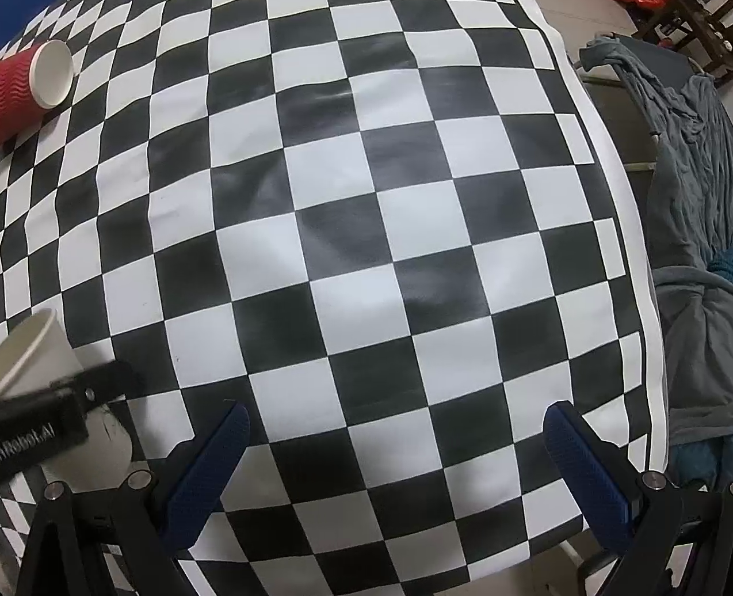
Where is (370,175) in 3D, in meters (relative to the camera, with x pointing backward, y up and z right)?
(-0.186, 0.066, 0.002)

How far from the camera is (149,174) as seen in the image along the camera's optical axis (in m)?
0.18

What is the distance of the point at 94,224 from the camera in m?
0.18

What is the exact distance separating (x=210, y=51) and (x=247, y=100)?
62 millimetres

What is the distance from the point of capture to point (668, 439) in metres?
0.18

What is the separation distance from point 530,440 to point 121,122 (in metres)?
0.34

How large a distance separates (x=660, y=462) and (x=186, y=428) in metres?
0.33

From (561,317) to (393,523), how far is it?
15.6cm

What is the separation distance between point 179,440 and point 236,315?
0.08 meters

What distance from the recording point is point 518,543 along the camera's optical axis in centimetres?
17.8

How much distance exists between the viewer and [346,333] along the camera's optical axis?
181 mm

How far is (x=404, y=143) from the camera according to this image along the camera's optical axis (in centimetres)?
18.8

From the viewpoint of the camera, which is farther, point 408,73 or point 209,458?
point 408,73

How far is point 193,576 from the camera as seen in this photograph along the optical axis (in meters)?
0.17

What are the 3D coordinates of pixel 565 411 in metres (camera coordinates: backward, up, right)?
(-0.095, -0.036, 0.062)

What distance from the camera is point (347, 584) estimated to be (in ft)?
0.57

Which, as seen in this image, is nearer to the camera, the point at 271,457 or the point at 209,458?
the point at 209,458

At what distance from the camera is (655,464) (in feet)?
0.60

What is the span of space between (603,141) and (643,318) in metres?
0.13

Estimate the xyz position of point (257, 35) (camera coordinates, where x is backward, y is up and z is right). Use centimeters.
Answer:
(-18.8, 17.9, -7.9)
